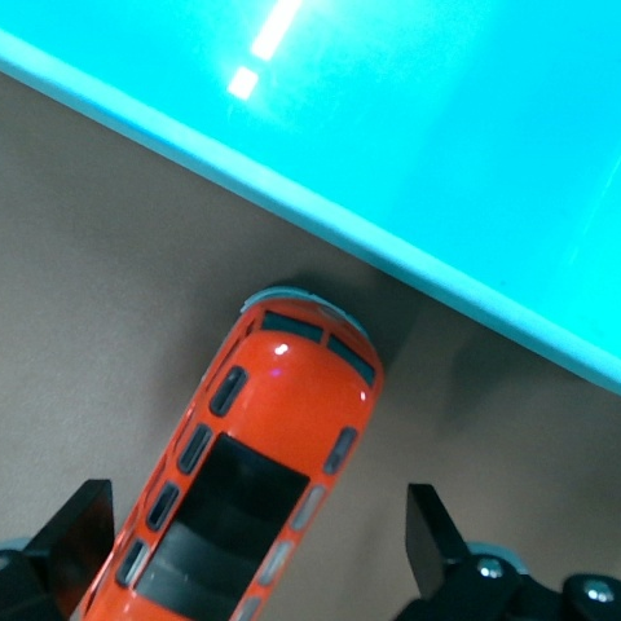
The bus seen at (249, 487) lies roughly 3 centimetres from the fingertips.
The distance from the fingertips to the toy seen at (259, 549) is 3 centimetres.
